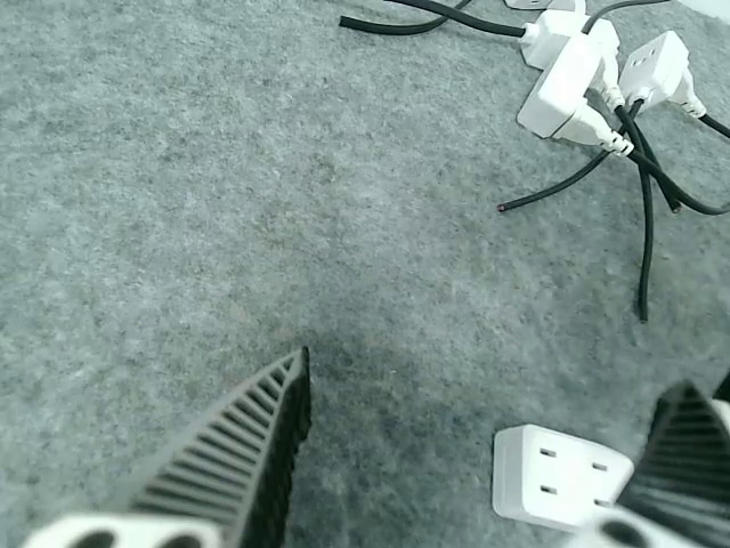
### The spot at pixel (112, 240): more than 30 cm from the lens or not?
No

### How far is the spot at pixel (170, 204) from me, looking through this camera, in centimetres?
18.7 cm

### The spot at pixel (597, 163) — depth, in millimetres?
278 mm

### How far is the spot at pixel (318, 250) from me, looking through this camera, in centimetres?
20.0 cm

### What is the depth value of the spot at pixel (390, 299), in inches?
8.0 in

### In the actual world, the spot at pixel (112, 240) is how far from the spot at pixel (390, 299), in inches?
4.0 in

